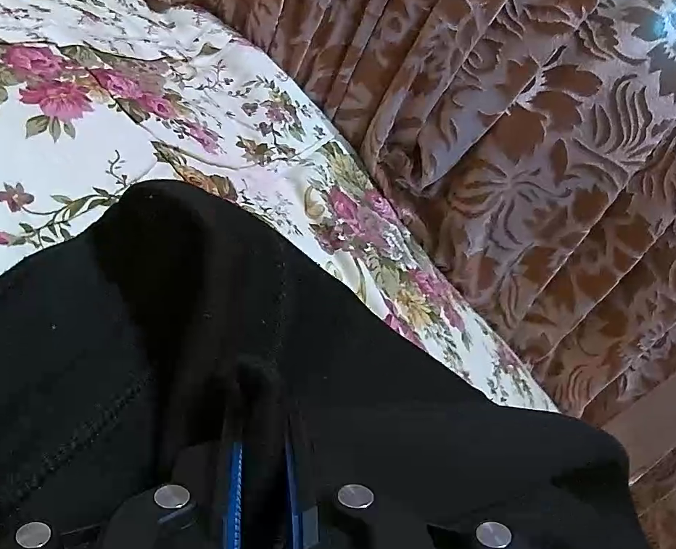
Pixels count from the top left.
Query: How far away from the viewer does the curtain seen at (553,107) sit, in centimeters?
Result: I'd say 40.6 cm.
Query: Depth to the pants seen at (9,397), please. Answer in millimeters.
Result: Approximately 81 mm.
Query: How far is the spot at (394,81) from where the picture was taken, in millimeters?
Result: The spot at (394,81) sits about 438 mm away.
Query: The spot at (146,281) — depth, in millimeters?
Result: 136 mm.
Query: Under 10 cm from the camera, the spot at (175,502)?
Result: yep
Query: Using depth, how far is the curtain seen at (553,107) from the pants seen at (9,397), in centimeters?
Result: Roughly 49.0 cm in a straight line.
